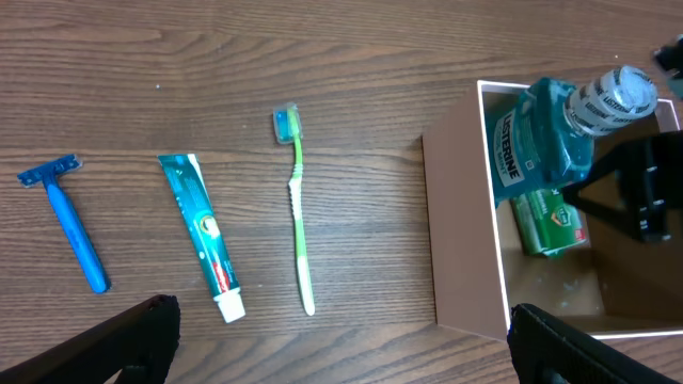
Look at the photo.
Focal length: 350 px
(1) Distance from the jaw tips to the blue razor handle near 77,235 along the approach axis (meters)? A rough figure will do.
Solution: 0.15 m
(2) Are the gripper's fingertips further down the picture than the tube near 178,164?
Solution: yes
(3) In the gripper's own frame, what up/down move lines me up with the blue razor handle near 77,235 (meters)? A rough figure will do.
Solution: down by 0.07 m
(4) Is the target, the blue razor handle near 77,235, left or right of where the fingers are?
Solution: left
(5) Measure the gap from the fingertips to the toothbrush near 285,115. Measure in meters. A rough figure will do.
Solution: 0.25 m
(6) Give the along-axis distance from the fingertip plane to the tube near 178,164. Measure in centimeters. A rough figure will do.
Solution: 19 cm
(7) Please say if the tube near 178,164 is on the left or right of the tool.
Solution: left
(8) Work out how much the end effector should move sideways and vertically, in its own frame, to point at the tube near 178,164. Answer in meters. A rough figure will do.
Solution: left by 0.13 m; down by 0.03 m
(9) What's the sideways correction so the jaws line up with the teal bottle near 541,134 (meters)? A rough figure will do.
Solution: right by 0.13 m
